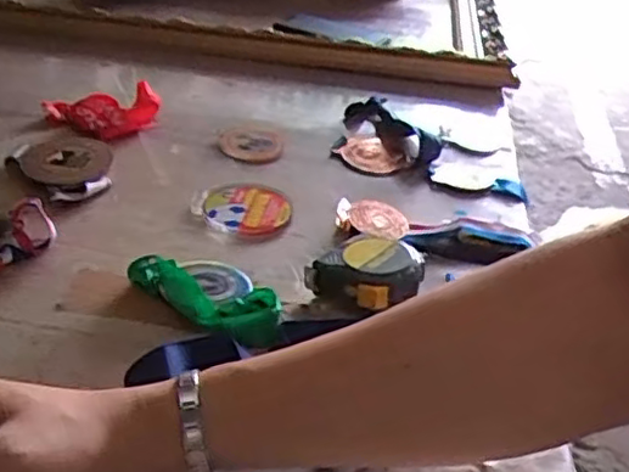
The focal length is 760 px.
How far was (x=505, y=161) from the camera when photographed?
2.352ft

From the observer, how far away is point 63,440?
0.308 meters

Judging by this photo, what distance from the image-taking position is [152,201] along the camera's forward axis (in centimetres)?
61.8

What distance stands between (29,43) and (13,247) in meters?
0.509

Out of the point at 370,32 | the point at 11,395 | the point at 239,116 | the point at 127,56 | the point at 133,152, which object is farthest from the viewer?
the point at 370,32

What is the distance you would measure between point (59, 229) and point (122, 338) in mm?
137

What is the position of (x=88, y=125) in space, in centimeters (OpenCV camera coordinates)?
(-21.3, -10.4, 70.8)

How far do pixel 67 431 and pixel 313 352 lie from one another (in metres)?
0.112

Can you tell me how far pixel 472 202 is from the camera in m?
0.656

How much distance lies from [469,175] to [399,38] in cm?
53.9

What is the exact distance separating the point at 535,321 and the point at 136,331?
0.831 ft

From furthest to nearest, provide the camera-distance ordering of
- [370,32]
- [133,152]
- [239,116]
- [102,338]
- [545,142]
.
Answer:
[545,142] → [370,32] → [239,116] → [133,152] → [102,338]

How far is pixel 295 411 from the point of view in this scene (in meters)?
0.334

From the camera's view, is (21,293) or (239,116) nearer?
(21,293)

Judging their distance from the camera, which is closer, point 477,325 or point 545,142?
point 477,325

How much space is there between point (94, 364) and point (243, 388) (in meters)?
0.149

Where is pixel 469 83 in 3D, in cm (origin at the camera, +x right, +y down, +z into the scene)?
(17.9, -17.7, 88.3)

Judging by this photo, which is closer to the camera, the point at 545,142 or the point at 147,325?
the point at 147,325

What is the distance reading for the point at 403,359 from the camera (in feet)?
1.081

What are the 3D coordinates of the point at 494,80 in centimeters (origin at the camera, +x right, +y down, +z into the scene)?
(21.1, -18.2, 89.1)

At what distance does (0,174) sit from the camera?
60.6 centimetres

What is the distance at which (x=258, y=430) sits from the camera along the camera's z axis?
335mm

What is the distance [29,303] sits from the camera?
484mm
